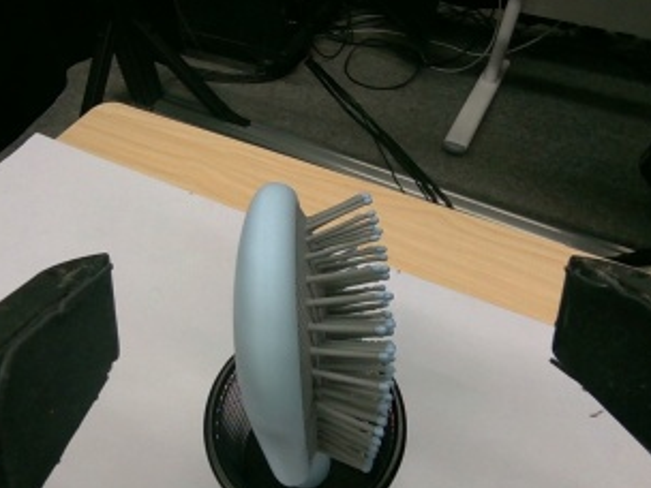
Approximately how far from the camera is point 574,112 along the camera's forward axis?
1521 millimetres

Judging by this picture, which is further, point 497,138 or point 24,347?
point 497,138

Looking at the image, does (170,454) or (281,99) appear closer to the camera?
(170,454)

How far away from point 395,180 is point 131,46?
87.6 cm

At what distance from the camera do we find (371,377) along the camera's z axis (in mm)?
117

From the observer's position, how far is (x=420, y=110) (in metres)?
1.524

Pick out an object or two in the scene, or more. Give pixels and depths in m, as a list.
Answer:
- light blue hairbrush (279,339): 0.104 m

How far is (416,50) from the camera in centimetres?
171.5

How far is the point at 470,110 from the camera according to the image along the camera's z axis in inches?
57.76

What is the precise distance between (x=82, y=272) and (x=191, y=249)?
31.7 cm

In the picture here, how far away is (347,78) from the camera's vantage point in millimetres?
1621

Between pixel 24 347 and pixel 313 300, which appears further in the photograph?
pixel 313 300

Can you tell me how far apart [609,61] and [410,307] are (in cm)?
176.3

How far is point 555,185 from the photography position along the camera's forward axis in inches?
52.58

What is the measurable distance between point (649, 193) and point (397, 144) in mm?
693

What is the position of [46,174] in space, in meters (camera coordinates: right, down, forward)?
(-0.272, -0.068, 0.432)

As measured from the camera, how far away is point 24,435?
5.9 cm

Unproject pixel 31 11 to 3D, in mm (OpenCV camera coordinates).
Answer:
(-783, -620, 1172)
